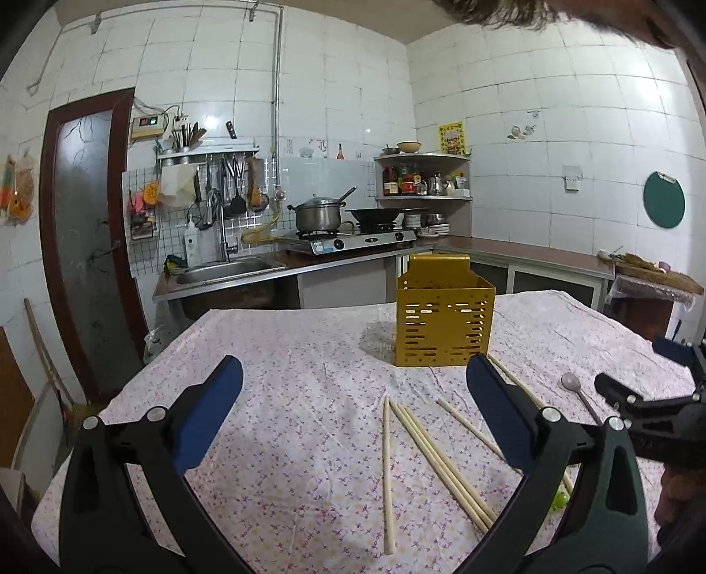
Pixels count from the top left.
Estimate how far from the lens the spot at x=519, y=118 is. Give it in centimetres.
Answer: It's 141.5 cm away.
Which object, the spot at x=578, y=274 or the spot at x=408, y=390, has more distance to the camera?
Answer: It's the spot at x=578, y=274.
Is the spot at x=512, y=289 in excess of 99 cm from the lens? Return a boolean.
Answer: true
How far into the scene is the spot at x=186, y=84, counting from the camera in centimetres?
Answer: The depth is 107.1 cm.
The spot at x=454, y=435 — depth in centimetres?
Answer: It's about 26.4 cm away.
